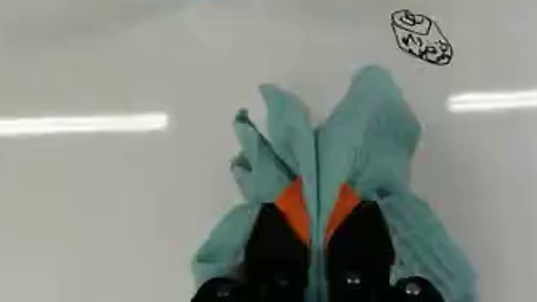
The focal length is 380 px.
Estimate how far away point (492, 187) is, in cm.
33.3
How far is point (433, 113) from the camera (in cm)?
36.1
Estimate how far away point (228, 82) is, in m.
0.39
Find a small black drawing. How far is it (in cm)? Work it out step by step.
Position in the image: (419, 34)
Edges: (391, 22), (453, 53)
Size in the image = √((453 - 391)² + (53 - 22)²) = 69 px
Physical size ≈ 7.0 cm
Depth = focal length · physical size / size in the image = 380 · 7.0 / 69 = 38.6 cm
